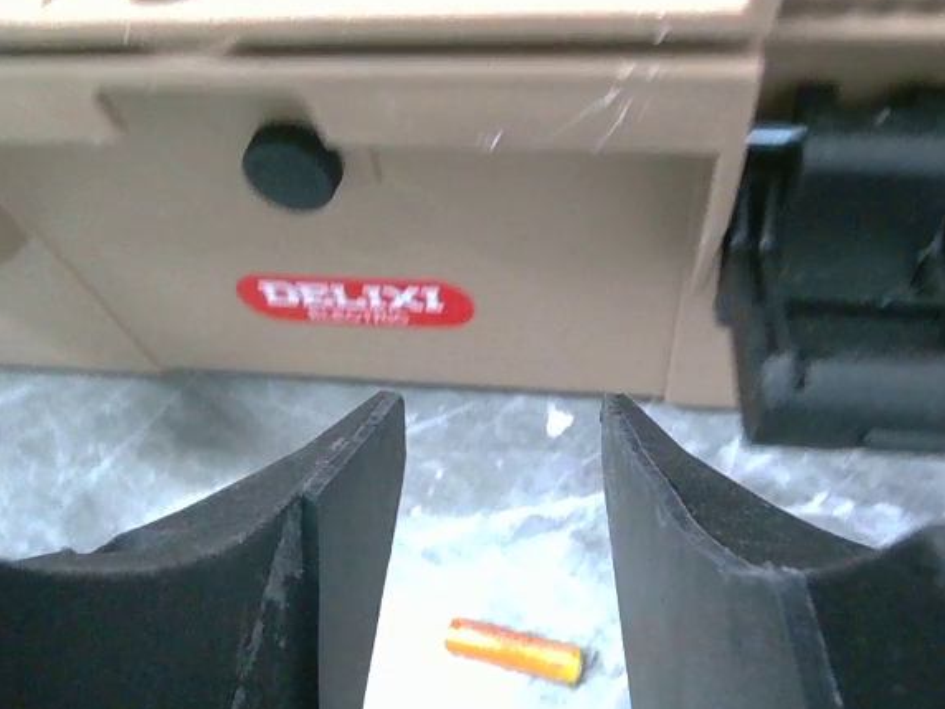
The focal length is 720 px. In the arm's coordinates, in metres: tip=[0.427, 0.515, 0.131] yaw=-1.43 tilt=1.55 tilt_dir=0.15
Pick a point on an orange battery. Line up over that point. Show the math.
Orange battery: at (546, 658)
Spot straight below the gripper: (542, 588)
Gap right in the image ≈ 0.001 m
Gap up in the image ≈ -0.023 m
Image right, in the arm's axes = (cos(yaw), sin(yaw)) = (cos(-1.43), sin(-1.43)) = (0.140, -0.990)
Image up, in the arm's axes = (-sin(yaw), cos(yaw)) = (0.990, 0.140)
Move = gap right × image right + gap up × image up = 0.001 × (0.140, -0.990) + (-0.023) × (0.990, 0.140) = (-0.023, -0.004) m
Target = tip + move = (0.427, 0.515) + (-0.023, -0.004) = (0.404, 0.511) m
Distance to move = √((-0.023)² + (-0.004)²) = 0.023 m
Lined up already (within 0.02 m)? 0.023 ≥ 0.02, so no
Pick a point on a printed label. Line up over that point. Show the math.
Printed label: at (306, 299)
Spot straight below the gripper: (542, 588)
Gap right in the image ≈ -0.071 m
Gap up in the image ≈ 0.071 m
Image right, in the arm's axes = (cos(yaw), sin(yaw)) = (cos(-1.43), sin(-1.43)) = (0.140, -0.990)
Image up, in the arm's axes = (-sin(yaw), cos(yaw)) = (0.990, 0.140)
Move = gap right × image right + gap up × image up = -0.071 × (0.140, -0.990) + 0.071 × (0.990, 0.140) = (0.060, 0.080) m
Target = tip + move = (0.427, 0.515) + (0.060, 0.080) = (0.487, 0.595) m
Distance to move = √(0.060² + 0.080²) = 0.100 m
Lined up already (within 0.02 m)? 0.100 ≥ 0.02, so no
